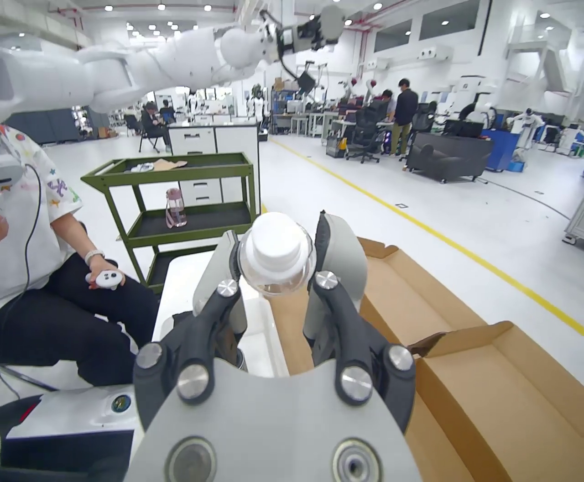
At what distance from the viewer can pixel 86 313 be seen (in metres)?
0.599

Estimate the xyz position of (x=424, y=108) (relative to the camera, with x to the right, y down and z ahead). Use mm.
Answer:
(2028, -1756, 3037)

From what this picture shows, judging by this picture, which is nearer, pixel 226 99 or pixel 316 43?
pixel 316 43

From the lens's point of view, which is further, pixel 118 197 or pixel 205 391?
pixel 118 197

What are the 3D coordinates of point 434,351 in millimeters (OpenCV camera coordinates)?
(245, 199, 339)

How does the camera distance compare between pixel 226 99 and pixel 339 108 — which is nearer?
pixel 339 108

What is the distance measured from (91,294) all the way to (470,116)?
3688mm

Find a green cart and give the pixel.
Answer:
(182,201)

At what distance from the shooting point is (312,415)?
0.167ft

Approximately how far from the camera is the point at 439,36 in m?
4.423

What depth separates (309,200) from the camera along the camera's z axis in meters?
2.389

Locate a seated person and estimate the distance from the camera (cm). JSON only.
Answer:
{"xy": [50, 255], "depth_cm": 61.6}

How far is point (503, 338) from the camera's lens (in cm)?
38.7

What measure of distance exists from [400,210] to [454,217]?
1.577ft

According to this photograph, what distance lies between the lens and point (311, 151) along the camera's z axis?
14.413ft

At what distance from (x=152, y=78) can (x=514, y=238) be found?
2522 mm

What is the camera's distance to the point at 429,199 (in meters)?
2.343

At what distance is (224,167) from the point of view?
95.7cm

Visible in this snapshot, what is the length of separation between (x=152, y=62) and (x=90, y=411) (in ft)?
2.833
